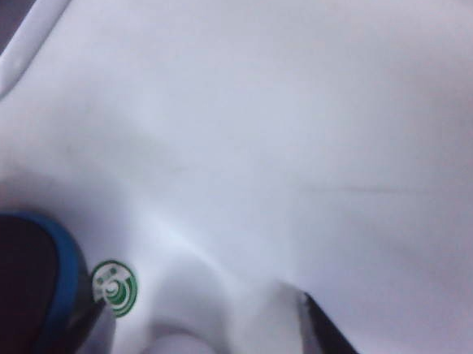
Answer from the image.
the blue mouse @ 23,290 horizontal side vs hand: Left
